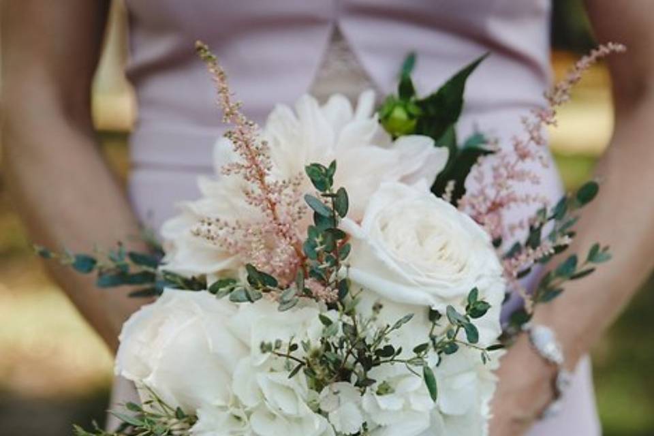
Input: Does the pink astilbe sprig @ (261, 193) fit in 0.029m of space side to side?
A) No
B) Yes
Output: A)
Input: For my depth test, please say which of the pink astilbe sprig @ (261, 193) and the silver wristwatch is the farther object.
A) the silver wristwatch
B) the pink astilbe sprig
Output: A)
Input: Planning a pinch grasp: is the green flower bud narrower than the 0.045m finger gap?
A) Yes
B) No
Output: A)
Input: How far back from the lens is the green leaf @ (445, 103)?
A) 1.2m
B) 0.9m
C) 2.5m
D) 1.8m
Output: A)
